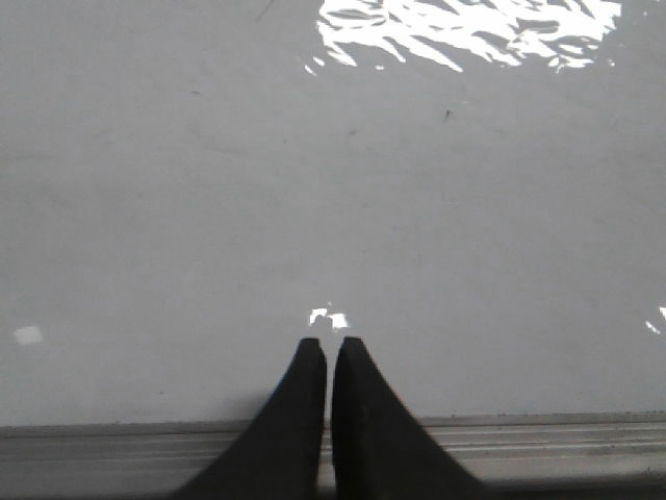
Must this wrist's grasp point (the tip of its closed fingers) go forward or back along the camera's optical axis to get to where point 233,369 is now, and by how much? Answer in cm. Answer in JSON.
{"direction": "forward", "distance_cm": 4.0}

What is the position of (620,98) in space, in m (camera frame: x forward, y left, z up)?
(0.174, -0.096, 0.044)

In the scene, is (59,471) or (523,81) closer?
(59,471)

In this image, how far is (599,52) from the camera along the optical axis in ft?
0.57

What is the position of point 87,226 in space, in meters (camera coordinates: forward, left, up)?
(0.156, 0.074, 0.001)

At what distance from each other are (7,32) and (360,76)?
0.11 m

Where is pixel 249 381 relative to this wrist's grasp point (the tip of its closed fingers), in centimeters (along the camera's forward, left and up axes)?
(4.0, 2.5, -1.3)

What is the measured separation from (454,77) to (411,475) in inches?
5.33

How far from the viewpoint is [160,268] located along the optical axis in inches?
6.17

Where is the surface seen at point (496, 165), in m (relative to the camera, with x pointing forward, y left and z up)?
(0.169, -0.053, 0.021)

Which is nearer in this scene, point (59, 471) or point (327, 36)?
point (59, 471)

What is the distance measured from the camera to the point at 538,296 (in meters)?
0.17

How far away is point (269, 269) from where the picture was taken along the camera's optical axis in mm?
160

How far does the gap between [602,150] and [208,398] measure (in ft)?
0.49

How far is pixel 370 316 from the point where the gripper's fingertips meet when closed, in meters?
0.05

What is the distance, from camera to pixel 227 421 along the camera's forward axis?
155 mm

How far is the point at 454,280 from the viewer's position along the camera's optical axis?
16.4 cm

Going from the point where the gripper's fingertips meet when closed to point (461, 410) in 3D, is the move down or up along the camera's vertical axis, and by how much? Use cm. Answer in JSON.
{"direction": "down", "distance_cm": 2.4}

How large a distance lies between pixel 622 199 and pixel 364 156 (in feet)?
0.28

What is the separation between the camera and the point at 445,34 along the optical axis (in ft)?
0.56

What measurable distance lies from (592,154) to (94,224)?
16.1 cm

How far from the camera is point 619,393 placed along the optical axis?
16.5 centimetres

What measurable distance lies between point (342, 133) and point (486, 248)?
0.195ft

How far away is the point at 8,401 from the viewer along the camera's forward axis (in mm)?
149
